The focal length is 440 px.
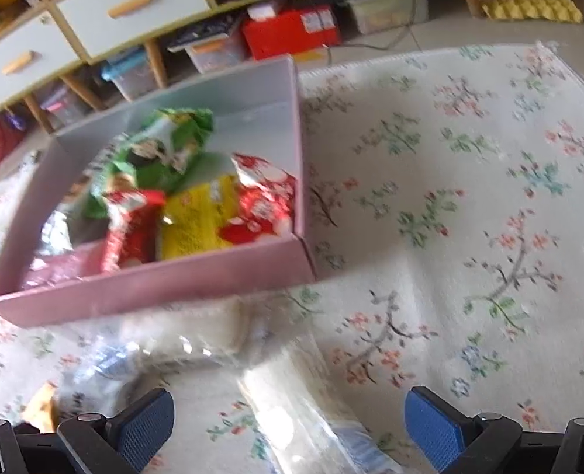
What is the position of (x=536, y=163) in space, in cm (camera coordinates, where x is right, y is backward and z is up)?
(16.5, -26.1, 5.4)

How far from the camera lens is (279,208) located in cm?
25.7

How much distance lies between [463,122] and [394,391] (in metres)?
0.207

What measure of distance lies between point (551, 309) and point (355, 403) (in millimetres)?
116

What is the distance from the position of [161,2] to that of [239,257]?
0.953 meters

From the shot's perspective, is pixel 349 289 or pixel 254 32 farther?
pixel 254 32

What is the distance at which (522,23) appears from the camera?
92.0 centimetres

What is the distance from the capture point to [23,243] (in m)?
0.318

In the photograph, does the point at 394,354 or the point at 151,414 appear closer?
the point at 151,414

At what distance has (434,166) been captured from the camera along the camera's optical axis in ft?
0.929

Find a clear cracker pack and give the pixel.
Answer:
(312, 411)

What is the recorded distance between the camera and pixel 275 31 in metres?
1.002

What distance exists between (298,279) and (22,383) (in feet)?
0.722

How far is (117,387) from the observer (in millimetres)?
230

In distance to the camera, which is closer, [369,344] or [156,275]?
[369,344]

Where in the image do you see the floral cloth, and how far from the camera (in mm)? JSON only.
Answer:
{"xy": [523, 236], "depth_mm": 232}

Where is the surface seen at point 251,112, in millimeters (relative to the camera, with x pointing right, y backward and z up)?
(-35, -373, 110)

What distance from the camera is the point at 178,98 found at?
0.363m

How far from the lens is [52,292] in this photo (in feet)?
0.826
